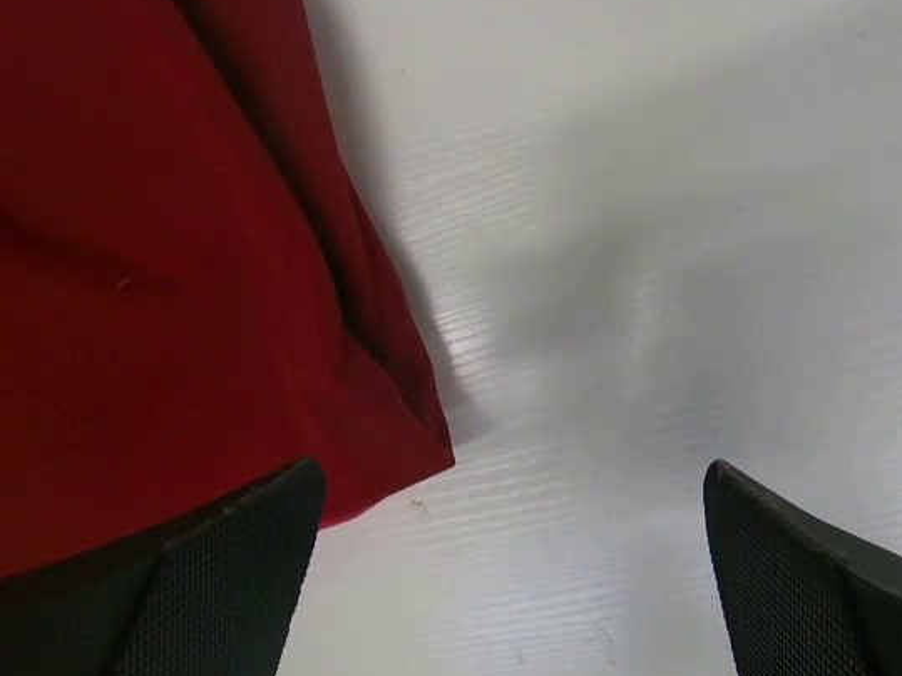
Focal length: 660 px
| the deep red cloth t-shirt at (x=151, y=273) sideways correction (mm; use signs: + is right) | -121 |
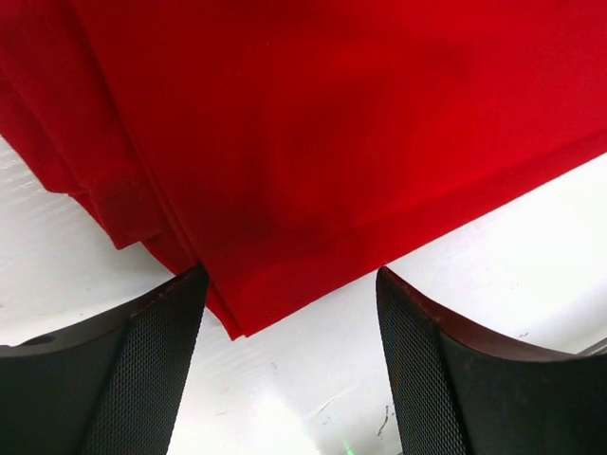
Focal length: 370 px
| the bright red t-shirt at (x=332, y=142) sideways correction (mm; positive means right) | 17 |
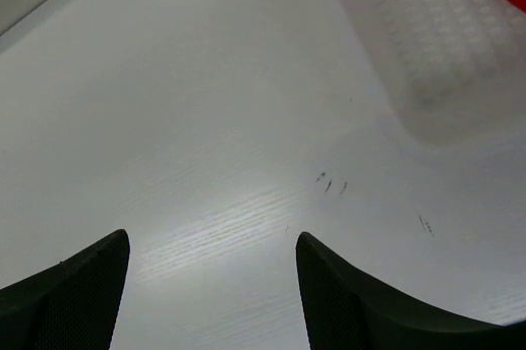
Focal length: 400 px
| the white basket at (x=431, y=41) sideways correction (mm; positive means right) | 176 |
